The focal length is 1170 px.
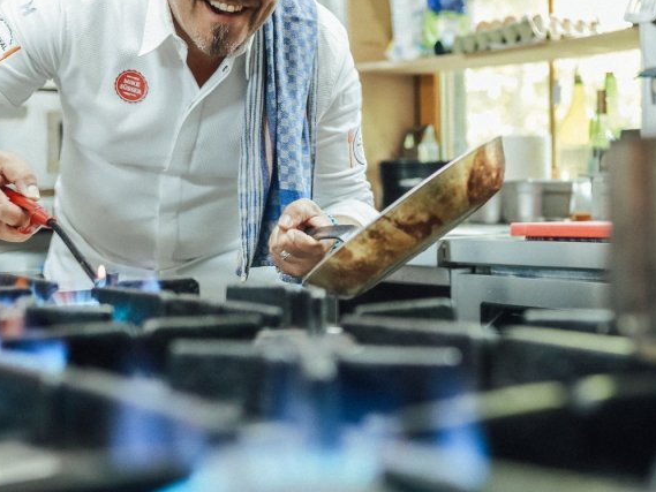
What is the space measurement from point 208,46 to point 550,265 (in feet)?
2.56

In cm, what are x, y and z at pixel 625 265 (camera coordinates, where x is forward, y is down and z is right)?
(50, 1, 13)

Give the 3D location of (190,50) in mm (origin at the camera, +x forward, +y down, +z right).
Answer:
(1891, -315, -219)

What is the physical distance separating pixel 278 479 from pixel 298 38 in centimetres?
162

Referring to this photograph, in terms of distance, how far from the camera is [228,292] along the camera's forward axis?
78 centimetres

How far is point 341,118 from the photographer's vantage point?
6.87 ft

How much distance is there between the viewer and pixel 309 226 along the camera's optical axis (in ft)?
4.58

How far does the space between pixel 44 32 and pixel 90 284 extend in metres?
0.68

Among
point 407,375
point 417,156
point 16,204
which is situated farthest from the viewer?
point 417,156

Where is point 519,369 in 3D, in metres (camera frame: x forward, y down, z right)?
(0.55, 0.06, 0.09)

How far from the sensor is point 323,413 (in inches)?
17.4

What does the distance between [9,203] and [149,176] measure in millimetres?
477

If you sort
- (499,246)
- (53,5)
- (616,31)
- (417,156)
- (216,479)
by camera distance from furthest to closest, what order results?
1. (417,156)
2. (616,31)
3. (499,246)
4. (53,5)
5. (216,479)

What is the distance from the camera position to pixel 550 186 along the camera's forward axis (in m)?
2.90

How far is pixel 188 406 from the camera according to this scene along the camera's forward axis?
1.45 feet

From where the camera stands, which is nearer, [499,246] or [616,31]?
[499,246]

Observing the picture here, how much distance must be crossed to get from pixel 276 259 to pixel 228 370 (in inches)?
35.7

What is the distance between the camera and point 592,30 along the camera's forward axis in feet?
9.43

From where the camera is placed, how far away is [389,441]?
0.40m

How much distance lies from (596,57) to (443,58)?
423 millimetres

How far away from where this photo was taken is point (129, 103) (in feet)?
6.04

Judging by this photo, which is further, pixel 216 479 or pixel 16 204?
pixel 16 204

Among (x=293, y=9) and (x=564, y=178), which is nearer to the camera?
(x=293, y=9)
